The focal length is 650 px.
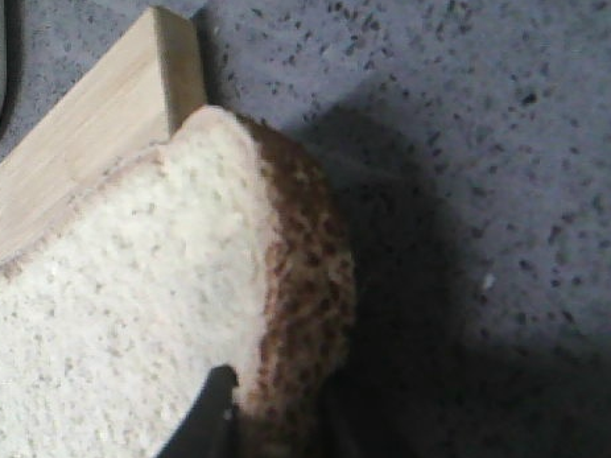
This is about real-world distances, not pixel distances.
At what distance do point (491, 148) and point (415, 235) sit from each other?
23 millimetres

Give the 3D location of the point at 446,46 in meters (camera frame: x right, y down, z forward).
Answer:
(0.030, -0.038, 0.140)

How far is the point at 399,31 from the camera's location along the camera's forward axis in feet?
0.491

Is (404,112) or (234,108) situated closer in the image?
(404,112)

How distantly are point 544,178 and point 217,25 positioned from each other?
118mm

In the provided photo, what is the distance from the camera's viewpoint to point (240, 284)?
0.394 feet

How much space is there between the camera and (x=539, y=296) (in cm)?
11.7

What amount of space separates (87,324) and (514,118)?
106mm

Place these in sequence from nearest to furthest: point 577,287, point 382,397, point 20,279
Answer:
point 577,287
point 382,397
point 20,279

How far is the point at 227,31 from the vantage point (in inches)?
7.67

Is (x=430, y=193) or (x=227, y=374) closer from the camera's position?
(x=227, y=374)

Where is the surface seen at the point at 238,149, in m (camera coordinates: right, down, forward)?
(-0.013, -0.015, 0.122)

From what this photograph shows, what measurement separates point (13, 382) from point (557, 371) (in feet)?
0.455

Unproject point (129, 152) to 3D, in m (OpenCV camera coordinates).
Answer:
(-0.052, -0.023, 0.189)

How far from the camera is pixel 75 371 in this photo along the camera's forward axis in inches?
6.09

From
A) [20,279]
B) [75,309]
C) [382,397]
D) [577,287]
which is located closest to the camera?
[577,287]

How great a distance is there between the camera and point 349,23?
0.528ft

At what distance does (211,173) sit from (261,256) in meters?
0.030

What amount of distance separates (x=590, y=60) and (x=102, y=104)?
0.143m

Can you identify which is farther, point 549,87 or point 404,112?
point 404,112

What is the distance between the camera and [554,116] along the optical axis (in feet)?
0.398

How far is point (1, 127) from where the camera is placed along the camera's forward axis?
0.306 meters

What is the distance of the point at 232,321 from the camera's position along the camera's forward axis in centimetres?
12.0
